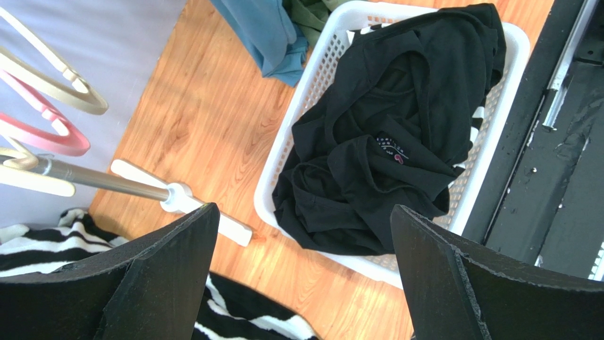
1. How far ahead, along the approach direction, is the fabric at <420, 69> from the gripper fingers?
21.5 cm
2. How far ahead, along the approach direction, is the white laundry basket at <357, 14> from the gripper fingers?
38.4 cm
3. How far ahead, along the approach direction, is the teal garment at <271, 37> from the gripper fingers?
37.1 cm
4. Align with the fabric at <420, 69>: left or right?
Right
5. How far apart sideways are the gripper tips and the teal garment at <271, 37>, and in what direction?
Left by 5.5 cm
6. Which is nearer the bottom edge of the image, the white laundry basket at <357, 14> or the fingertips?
The fingertips
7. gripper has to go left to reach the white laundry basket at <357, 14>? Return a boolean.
False
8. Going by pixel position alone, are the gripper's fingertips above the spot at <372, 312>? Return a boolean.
True
